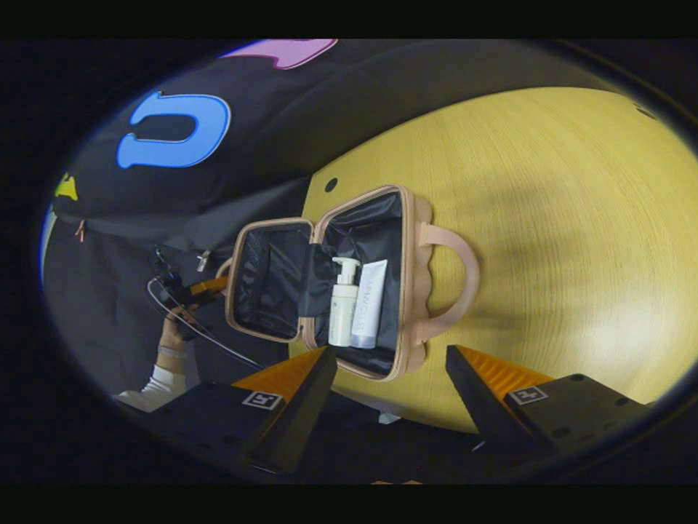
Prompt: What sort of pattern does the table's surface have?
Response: It has a light wood-grain pattern of fine lines.

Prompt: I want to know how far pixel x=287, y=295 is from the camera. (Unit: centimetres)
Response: 49.8 centimeters

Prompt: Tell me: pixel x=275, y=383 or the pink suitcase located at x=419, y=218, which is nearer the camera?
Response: Pixel x=275, y=383

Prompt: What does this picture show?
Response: It shows a gripper's view of an open pinkish case holding a pump bottle and a tube on a wooden table.

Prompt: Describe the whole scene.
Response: A small pinkish case lies open on a light wooden table, with a white pump bottle and a pale tube inside its dark lining. Two black and orange gripper fingers reach in from the bottom, and a person's hand is near another device on the left. Behind the table is dark fabric with colourful shapes on it, including a blue one like a letter U.

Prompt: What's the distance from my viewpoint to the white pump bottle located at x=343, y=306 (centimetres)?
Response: 37.1 centimeters

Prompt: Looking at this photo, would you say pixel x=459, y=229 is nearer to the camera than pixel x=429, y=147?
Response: Yes

